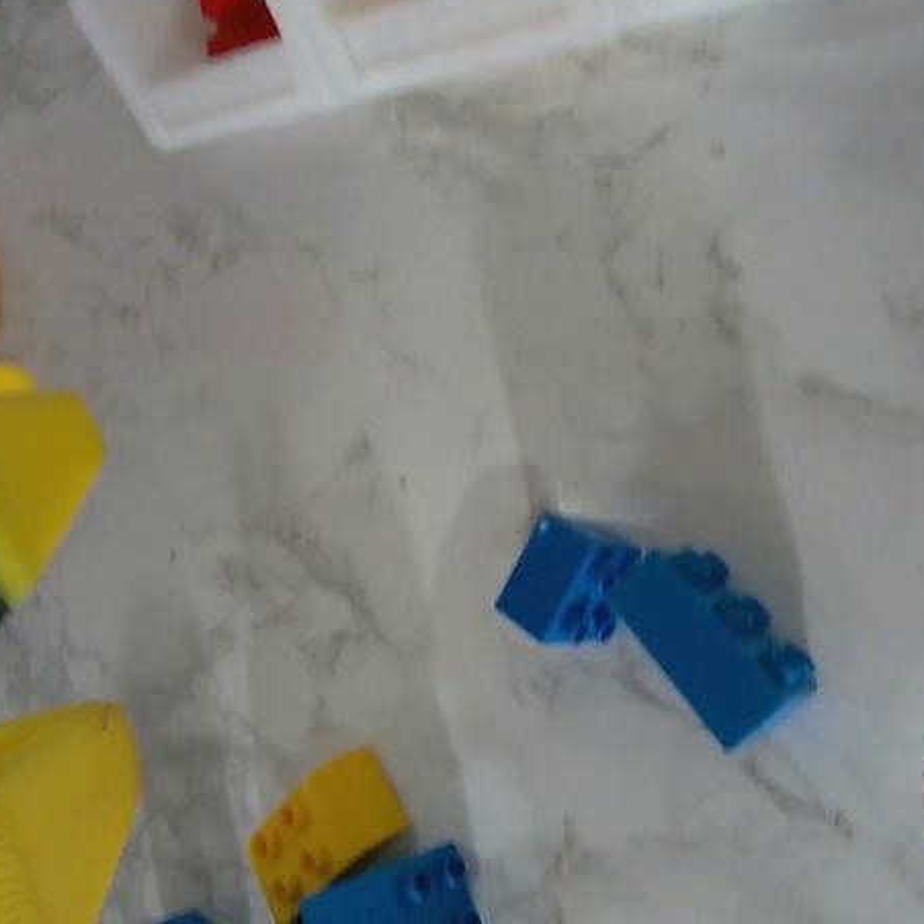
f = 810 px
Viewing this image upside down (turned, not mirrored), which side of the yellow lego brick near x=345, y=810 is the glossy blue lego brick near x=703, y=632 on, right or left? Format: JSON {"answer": "left"}
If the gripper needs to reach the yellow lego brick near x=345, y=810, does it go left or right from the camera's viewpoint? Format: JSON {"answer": "left"}
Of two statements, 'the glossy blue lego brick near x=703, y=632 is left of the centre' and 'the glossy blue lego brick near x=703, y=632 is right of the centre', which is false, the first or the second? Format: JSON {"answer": "the first"}
